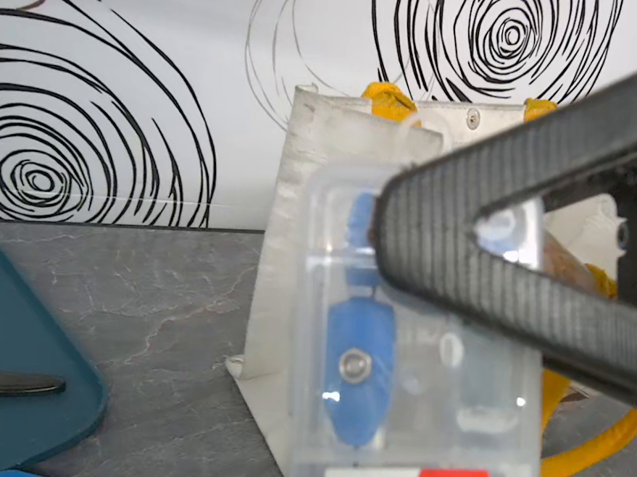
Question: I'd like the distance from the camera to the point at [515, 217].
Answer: 0.07 metres

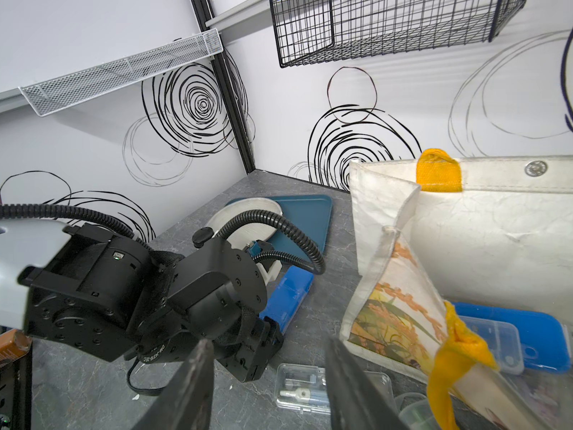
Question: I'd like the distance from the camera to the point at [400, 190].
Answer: 0.24 metres

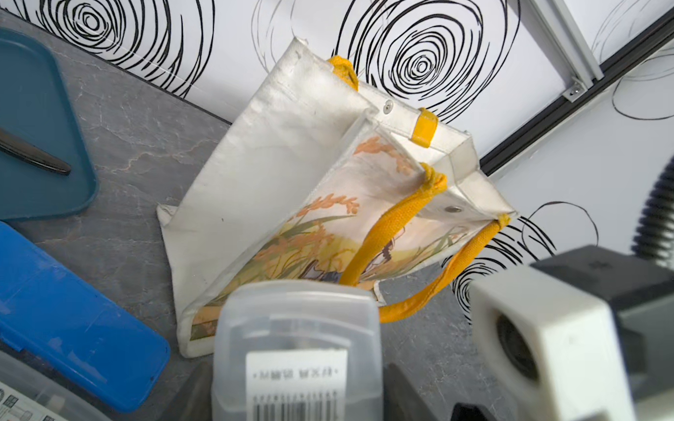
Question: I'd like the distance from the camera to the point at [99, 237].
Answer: 0.27 metres

